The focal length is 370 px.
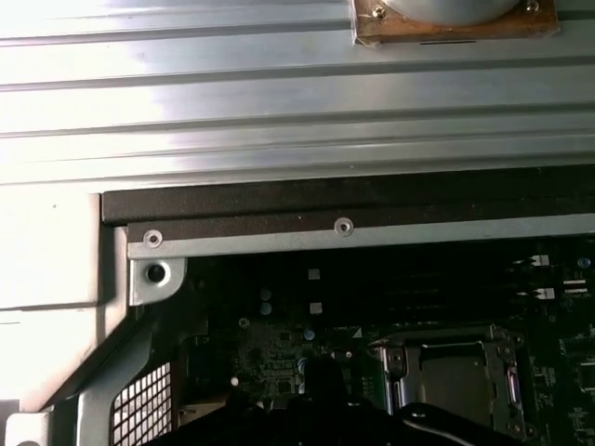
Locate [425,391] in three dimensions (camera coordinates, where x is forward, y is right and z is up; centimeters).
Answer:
(22.5, 7.8, -10.1)

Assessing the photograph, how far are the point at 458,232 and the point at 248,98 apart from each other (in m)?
0.229

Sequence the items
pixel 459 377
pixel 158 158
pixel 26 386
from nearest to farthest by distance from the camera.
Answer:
pixel 26 386, pixel 459 377, pixel 158 158

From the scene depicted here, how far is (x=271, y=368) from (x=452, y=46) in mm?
277

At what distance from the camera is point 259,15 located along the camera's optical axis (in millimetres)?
295

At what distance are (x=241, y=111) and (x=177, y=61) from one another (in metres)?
0.067

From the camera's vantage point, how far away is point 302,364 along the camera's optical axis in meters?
0.229

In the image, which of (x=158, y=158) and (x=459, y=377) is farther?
(x=158, y=158)

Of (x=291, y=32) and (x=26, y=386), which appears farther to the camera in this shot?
(x=291, y=32)

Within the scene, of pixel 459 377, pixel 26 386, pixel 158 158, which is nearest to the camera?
pixel 26 386

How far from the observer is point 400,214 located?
0.096m

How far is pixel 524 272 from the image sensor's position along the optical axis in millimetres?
236

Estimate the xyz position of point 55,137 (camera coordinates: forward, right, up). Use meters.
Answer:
(0.280, -0.187, 0.069)

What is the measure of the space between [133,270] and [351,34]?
0.270 m

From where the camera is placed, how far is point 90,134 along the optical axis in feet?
0.922

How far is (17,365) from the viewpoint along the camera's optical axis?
3.74 inches

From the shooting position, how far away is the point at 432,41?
290 millimetres

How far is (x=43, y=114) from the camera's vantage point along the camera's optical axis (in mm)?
283

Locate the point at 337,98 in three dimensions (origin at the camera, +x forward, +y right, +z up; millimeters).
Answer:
(284, 30, 100)

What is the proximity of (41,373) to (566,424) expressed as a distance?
28.5 cm

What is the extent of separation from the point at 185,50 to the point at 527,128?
0.901 feet

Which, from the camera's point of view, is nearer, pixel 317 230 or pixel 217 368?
pixel 317 230

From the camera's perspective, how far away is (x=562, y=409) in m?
0.230
